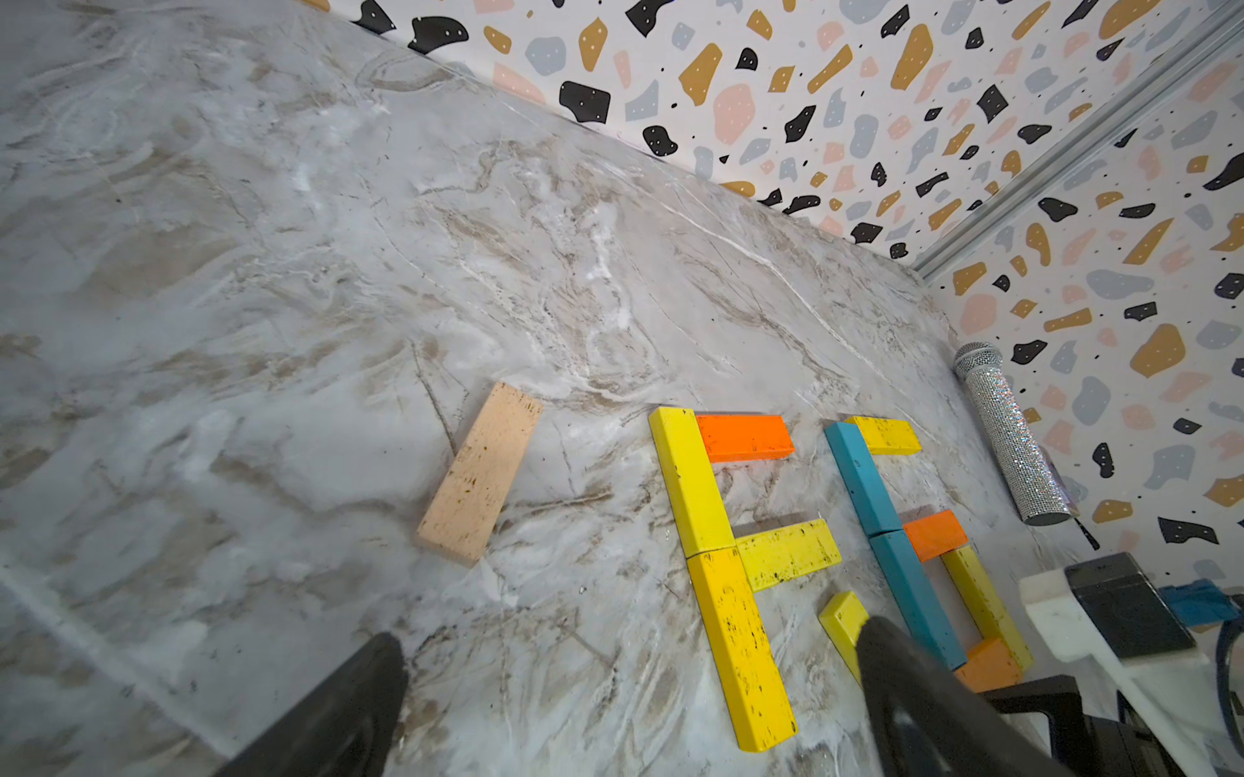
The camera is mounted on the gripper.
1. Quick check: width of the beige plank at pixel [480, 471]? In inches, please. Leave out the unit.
1.2
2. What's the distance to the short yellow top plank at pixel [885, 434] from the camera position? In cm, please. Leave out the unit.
40.3
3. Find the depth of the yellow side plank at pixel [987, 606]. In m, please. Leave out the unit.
0.350
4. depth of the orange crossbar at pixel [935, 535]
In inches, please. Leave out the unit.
14.3
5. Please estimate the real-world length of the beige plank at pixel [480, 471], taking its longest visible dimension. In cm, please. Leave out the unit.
8.7
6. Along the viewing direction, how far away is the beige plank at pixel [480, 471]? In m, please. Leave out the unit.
0.210
